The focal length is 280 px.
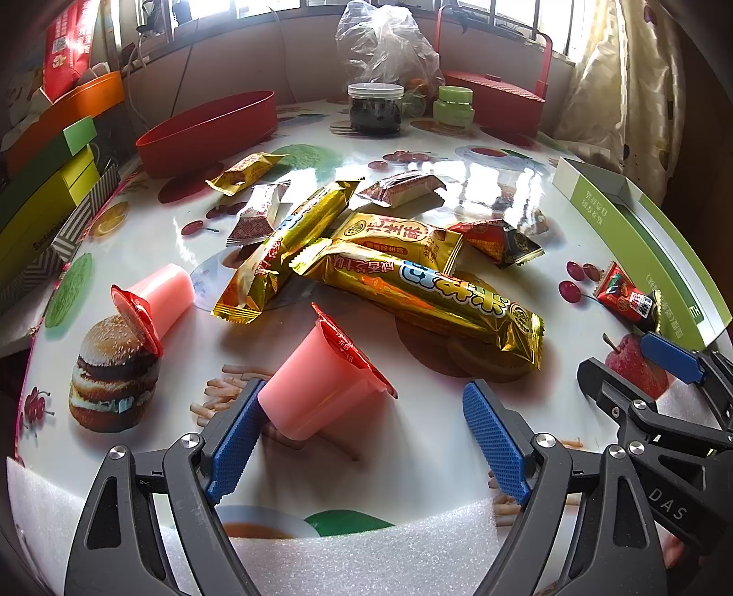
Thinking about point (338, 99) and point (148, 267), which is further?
point (338, 99)

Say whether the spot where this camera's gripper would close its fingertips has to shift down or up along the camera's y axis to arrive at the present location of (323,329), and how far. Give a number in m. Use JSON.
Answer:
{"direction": "up", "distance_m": 0.028}

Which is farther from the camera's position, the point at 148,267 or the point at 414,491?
the point at 148,267

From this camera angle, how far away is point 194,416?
0.111 m

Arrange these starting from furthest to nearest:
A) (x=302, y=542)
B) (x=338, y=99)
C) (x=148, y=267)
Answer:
(x=338, y=99), (x=148, y=267), (x=302, y=542)

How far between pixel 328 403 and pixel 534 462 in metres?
0.071

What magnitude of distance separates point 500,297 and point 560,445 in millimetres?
78

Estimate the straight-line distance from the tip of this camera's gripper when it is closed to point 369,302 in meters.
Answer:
0.042

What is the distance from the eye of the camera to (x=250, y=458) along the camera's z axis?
0.335ft

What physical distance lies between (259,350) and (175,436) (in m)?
0.064

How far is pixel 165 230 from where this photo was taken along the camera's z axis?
19.5cm

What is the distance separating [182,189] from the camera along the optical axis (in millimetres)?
238

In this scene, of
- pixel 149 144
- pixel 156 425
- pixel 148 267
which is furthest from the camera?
pixel 149 144

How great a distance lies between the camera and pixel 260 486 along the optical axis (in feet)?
0.311

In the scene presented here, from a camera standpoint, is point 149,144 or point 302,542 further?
point 149,144

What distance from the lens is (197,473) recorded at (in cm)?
6.0

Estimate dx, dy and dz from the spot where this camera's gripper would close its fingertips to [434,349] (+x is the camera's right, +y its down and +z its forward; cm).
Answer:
(3.4, -1.5, 0.3)

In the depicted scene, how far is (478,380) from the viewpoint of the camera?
0.109m

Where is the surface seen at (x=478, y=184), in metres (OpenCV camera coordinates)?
(0.106, -0.114, 0.228)

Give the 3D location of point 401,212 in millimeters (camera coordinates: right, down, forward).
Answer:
(27, -69, 196)

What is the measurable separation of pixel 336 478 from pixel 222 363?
7.9 cm

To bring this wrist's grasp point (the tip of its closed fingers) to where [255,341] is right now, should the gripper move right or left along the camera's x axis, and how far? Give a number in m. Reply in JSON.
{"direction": "left", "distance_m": 0.055}

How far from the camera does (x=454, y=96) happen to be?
29.1cm

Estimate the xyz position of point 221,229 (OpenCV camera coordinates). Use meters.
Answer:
(-0.108, -0.060, 0.190)

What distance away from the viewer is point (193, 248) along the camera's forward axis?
17.9cm

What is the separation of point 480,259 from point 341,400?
0.128 metres

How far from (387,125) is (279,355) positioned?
0.314 meters
